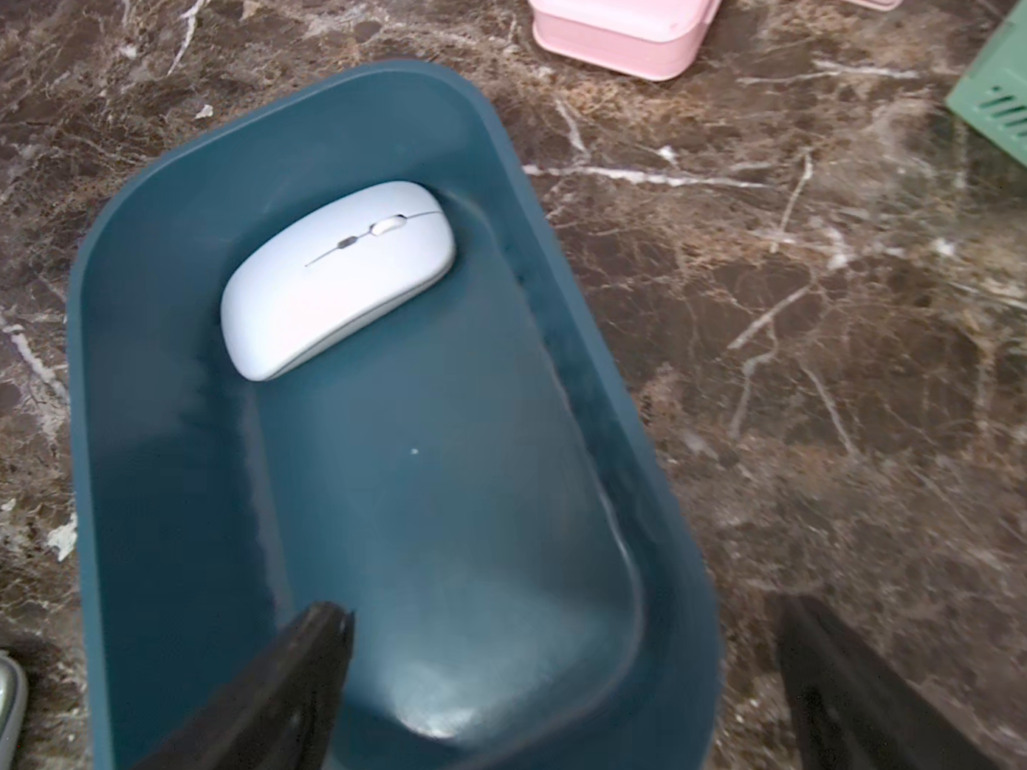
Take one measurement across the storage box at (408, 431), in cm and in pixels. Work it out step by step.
Real size ≈ 18.0 cm
Opposite edges: (72, 449), (639, 420)
Apparent size = √((639 - 72)² + (449 - 420)²) = 568 px
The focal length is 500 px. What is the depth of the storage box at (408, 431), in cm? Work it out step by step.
Distance = focal length · real size / apparent size = 500 · 18.0 / 568 = 15.8 cm
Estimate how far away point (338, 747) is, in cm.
18.0
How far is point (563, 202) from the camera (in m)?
0.242
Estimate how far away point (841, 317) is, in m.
0.208
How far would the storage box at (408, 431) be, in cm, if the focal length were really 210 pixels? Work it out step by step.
Distance = focal length · real size / apparent size = 210 · 18.0 / 568 = 6.7 cm
